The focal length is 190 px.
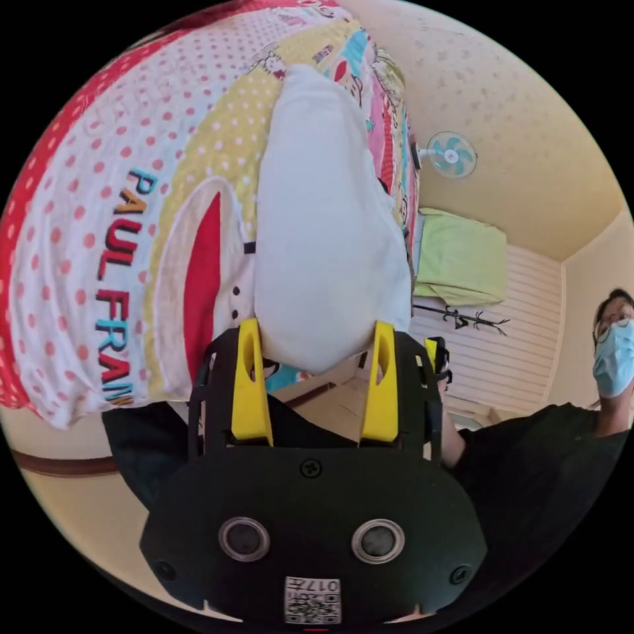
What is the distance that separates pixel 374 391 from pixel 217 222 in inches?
6.59

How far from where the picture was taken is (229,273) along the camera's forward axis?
15.0cm

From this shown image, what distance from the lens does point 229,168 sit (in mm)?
120

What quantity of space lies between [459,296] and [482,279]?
1.170ft

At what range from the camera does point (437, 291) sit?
184.8cm

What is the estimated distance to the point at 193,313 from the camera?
5.04 inches

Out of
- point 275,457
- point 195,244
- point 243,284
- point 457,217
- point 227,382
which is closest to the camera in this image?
point 275,457

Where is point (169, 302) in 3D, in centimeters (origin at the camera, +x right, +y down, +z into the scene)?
(-11.0, -1.5, 11.0)

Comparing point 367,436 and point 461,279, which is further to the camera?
point 461,279

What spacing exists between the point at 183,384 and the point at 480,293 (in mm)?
2449

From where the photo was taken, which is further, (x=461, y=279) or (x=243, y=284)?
(x=461, y=279)

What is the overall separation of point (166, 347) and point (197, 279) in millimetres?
58

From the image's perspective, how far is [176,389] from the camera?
0.120m

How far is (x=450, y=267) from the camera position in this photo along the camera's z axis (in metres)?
1.729

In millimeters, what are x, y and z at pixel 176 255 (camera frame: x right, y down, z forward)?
(-105, -50, 108)

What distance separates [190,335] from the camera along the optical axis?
0.129m

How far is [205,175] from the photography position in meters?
0.105

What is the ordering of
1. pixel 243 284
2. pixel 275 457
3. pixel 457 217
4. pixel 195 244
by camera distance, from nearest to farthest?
pixel 275 457 < pixel 195 244 < pixel 243 284 < pixel 457 217

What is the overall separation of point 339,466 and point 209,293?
150 mm

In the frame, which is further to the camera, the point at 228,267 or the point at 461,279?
the point at 461,279

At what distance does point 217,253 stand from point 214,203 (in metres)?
0.044

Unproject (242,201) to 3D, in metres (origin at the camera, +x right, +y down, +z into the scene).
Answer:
(-0.072, -0.114, 0.143)

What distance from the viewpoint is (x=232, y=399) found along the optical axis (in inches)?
2.81
